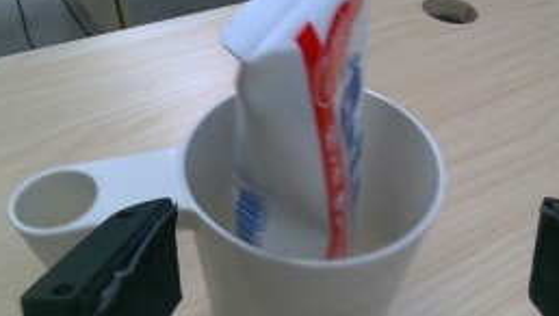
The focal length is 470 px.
Which would the camera see as farther away: the spot at pixel (386, 81) or the white cup at (306, 314)? The spot at pixel (386, 81)
what is distance of the spot at pixel (321, 286) to the camera
(Unit: cm) No need to be exact. 12 cm
Which is further into the scene, the spot at pixel (59, 76) or the spot at pixel (57, 159)? The spot at pixel (59, 76)
I'd like the distance from the camera to the spot at pixel (308, 124). (Unit: cm) No need to be exact. 10 cm
In the actual world, the white cup at (306, 314) is how far from the spot at pixel (308, 124)? (Unit: cm) No need to be exact. 6 cm
